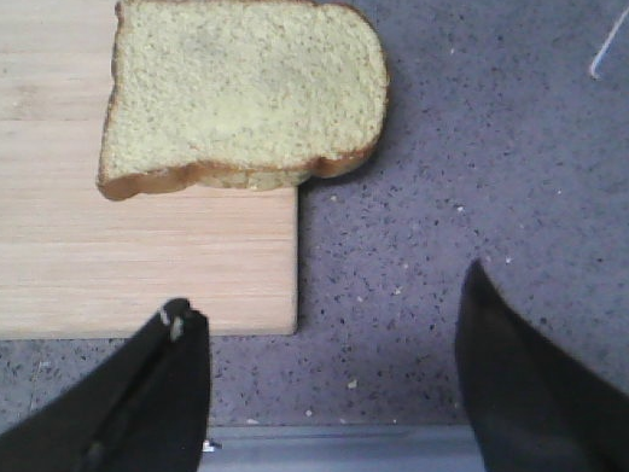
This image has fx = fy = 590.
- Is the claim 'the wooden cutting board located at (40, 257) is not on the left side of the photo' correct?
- no
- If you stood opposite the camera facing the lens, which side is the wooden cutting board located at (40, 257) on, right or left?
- right
